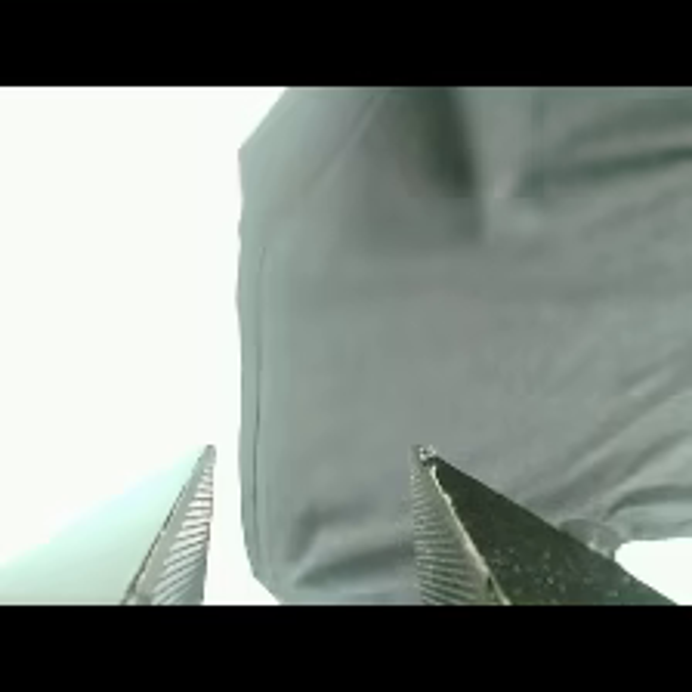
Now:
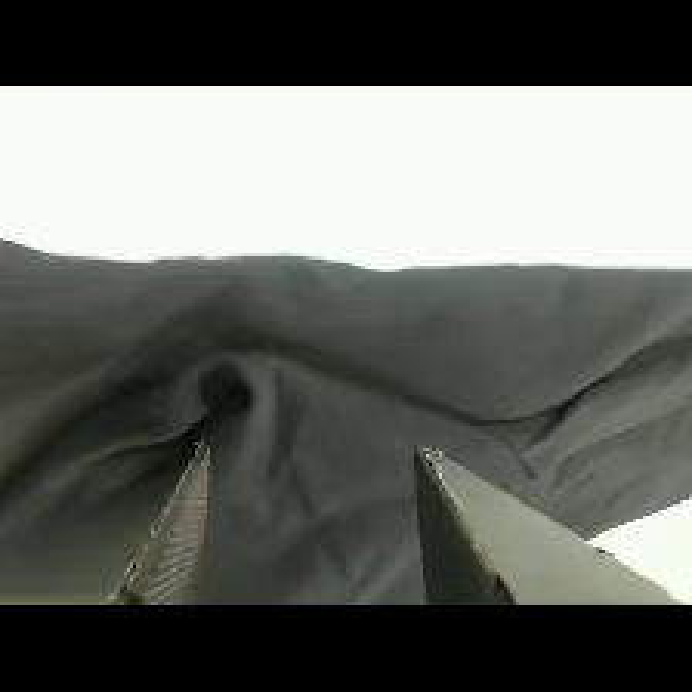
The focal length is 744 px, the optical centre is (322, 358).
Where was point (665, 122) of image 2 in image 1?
out of view
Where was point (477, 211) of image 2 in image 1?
out of view
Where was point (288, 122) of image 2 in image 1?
out of view
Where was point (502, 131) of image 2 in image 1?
out of view
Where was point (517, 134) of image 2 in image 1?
out of view
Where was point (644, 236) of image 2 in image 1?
out of view
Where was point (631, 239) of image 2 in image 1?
out of view
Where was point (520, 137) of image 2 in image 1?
out of view
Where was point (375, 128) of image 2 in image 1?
out of view
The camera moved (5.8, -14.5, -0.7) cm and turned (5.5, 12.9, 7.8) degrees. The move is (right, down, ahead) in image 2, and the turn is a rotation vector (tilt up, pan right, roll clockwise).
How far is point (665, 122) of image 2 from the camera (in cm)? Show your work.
Match in image 1: out of view, so can't triangulate
Depth: about 33.1 cm
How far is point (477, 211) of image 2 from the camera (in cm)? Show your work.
Match in image 1: out of view, so can't triangulate
Depth: about 28.0 cm
